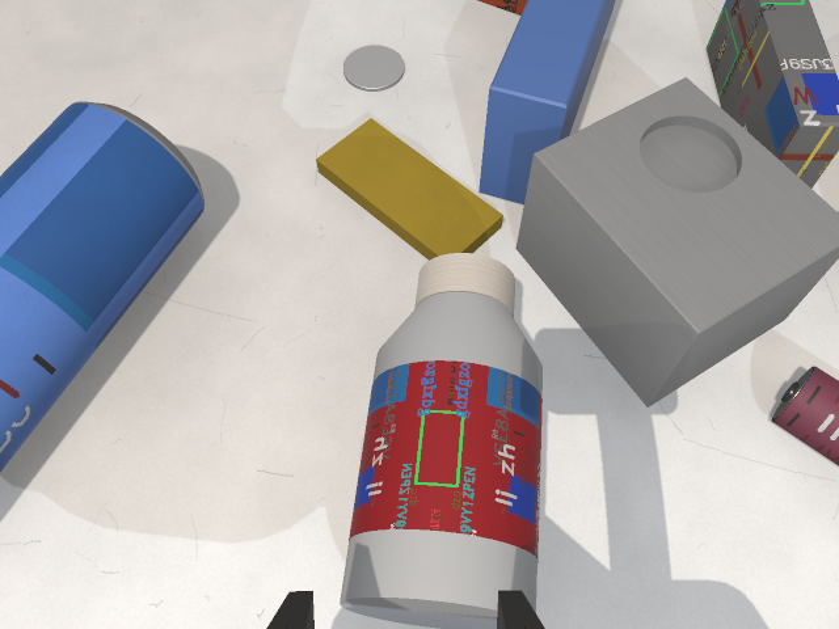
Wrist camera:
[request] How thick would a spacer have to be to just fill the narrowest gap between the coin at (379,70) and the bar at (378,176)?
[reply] 21 mm
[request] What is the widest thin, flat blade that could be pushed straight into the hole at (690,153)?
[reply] 30 mm
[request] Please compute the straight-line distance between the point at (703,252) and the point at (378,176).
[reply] 120 mm
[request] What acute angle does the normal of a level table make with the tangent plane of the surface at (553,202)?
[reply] 0°
